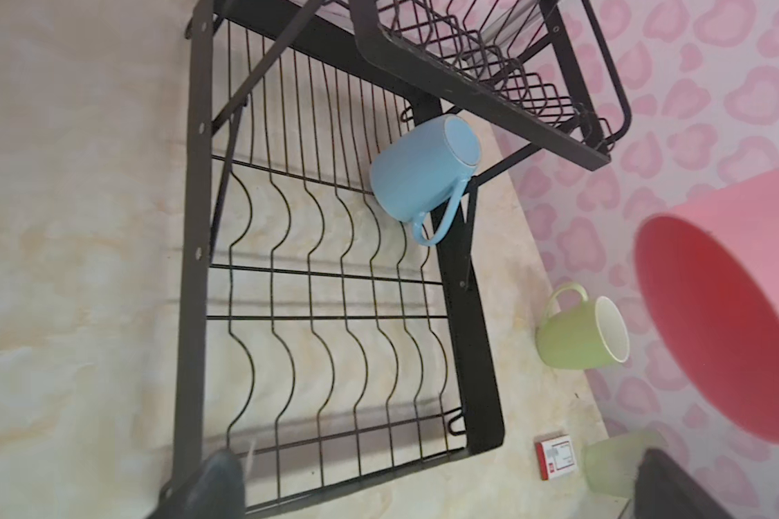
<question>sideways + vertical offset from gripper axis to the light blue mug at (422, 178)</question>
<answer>Left 1.5cm and down 9.7cm.</answer>
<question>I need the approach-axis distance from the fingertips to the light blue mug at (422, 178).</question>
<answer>About 37.0cm.</answer>
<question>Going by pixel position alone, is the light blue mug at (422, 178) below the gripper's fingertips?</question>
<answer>No.</answer>
